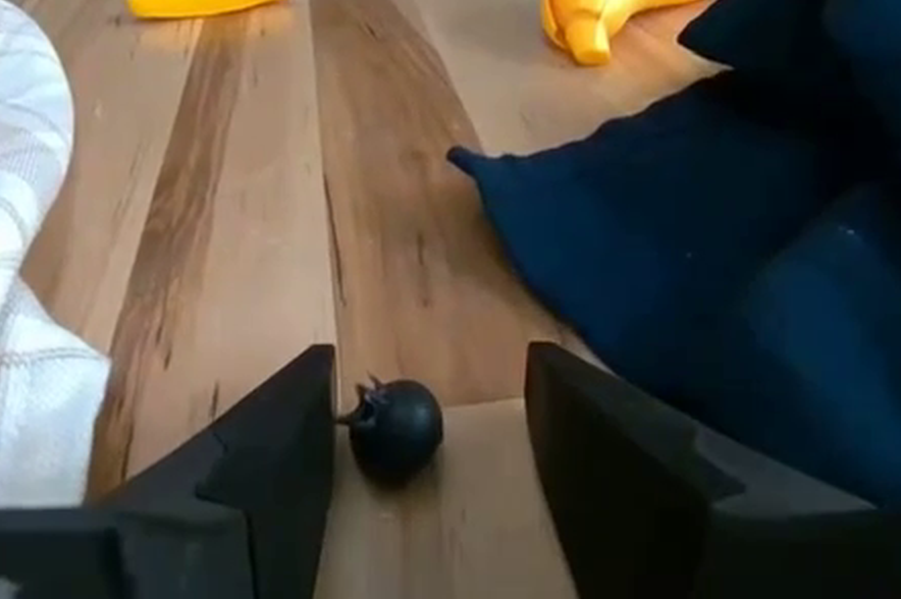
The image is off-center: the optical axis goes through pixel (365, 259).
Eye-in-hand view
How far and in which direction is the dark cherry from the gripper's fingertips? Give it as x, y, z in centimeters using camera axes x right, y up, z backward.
-0.8, -0.7, 0.9
